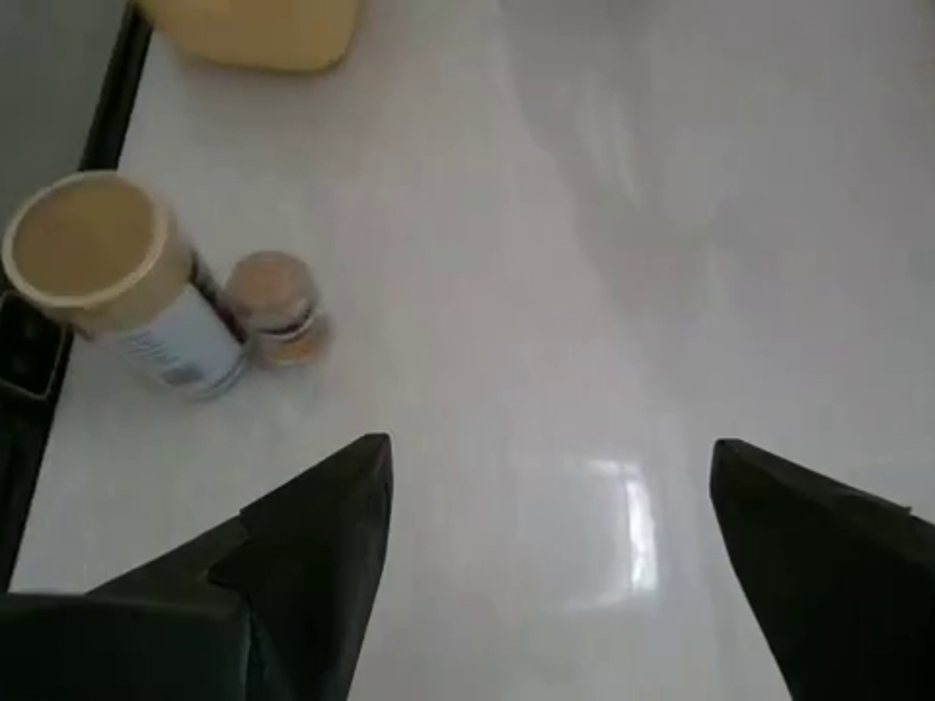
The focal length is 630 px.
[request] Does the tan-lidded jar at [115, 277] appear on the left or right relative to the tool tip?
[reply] Left.
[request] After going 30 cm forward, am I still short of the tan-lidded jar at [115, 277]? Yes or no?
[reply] No.
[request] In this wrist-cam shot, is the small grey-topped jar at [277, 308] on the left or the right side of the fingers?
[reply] Left.
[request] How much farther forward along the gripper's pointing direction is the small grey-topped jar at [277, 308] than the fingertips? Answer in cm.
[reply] 17.5 cm.
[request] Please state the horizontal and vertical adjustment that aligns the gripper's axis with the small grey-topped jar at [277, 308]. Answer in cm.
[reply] Left by 11.1 cm, down by 2.5 cm.
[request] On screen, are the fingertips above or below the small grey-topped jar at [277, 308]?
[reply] Below.
